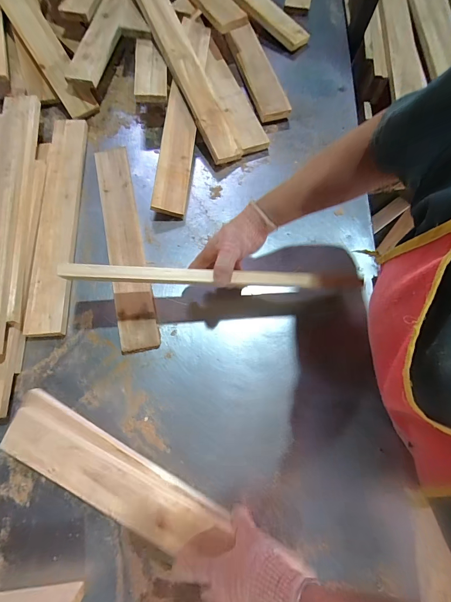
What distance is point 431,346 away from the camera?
0.794 feet

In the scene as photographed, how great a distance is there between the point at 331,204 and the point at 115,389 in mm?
478

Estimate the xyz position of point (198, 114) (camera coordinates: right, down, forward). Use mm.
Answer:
(-61, -417, 694)

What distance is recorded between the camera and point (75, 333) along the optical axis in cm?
57.9

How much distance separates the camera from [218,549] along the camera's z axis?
428 millimetres

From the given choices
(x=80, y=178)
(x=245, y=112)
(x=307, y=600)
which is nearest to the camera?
(x=307, y=600)

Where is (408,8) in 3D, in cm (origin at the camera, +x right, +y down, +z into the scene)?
(52.2, -83.6, 90.2)

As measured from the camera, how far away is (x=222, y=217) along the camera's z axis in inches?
26.47

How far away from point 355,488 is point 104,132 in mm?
907

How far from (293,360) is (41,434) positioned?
0.437m

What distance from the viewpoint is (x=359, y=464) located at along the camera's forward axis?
0.527m

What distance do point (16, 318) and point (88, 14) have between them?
0.762m

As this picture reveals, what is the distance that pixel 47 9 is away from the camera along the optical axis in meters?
0.771

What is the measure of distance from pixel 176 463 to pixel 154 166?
625mm

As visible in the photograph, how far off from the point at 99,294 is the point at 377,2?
103.4cm

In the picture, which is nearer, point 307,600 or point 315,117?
point 307,600

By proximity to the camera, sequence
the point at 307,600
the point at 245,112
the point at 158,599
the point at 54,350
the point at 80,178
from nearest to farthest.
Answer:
1. the point at 307,600
2. the point at 158,599
3. the point at 54,350
4. the point at 80,178
5. the point at 245,112

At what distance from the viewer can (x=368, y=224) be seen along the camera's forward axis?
2.178 ft

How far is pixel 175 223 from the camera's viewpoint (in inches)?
26.10

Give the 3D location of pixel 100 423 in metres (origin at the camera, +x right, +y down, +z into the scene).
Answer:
(-0.214, 0.209, 0.523)

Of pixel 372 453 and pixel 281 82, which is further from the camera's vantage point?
pixel 281 82

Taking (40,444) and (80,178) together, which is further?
(80,178)

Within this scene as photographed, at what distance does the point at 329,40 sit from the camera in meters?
0.860
